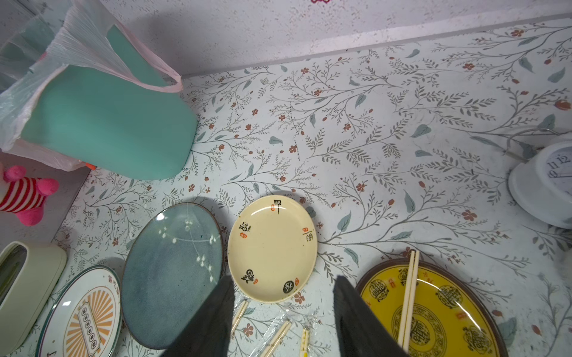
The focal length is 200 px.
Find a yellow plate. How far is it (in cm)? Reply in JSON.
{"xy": [273, 239], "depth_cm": 33.5}
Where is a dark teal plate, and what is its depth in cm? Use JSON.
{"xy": [173, 264], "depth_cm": 36.9}
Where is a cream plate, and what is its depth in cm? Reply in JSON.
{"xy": [80, 331], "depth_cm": 37.8}
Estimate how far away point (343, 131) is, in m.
0.379
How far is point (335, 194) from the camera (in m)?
0.337
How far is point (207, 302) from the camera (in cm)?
7.6
